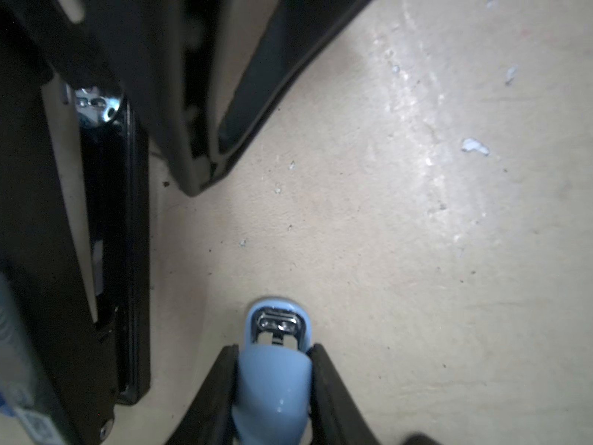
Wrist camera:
Query: Let me know the depth of the surface at (284,300).
(A) 11.0 cm
(B) 23.6 cm
(C) 108.2 cm
(D) 50.5 cm
Result: A
Query: Length of the straight line joining the surface at (201,233) and the surface at (284,300)?
(A) 4.5 cm
(B) 7.0 cm
Result: A
Query: Depth reading at the surface at (456,377)?
(A) 6.7 cm
(B) 3.9 cm
(C) 11.4 cm
(D) 19.6 cm
Result: C
Query: Distance of the surface at (463,329) from the lens?
(A) 19.9 cm
(B) 11.0 cm
Result: B
Query: depth from camera for the surface at (201,297)
(A) 11.1 cm
(B) 22.3 cm
Result: A
Query: How distant is the surface at (463,329) from the surface at (201,297)?
(A) 11.1 cm
(B) 15.9 cm
(C) 5.5 cm
(D) 7.8 cm
Result: A
Query: Is the surface at (229,237) less than 20 cm out from the lens?
(A) Yes
(B) No
Result: A
